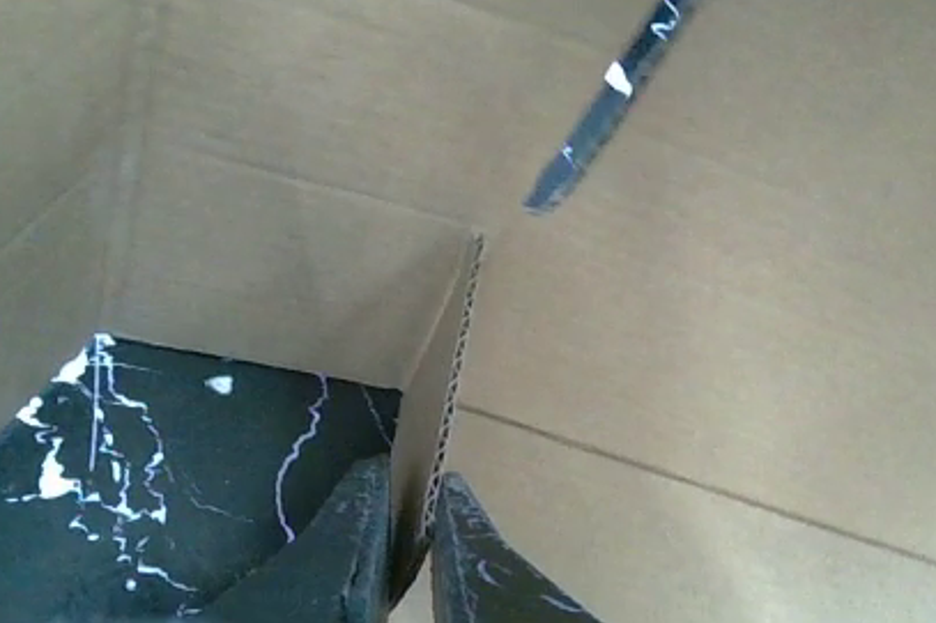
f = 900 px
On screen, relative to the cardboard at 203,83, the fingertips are lower.
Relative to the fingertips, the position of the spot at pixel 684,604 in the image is lower.
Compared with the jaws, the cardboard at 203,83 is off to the left.
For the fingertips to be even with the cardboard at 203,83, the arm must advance 3 cm.
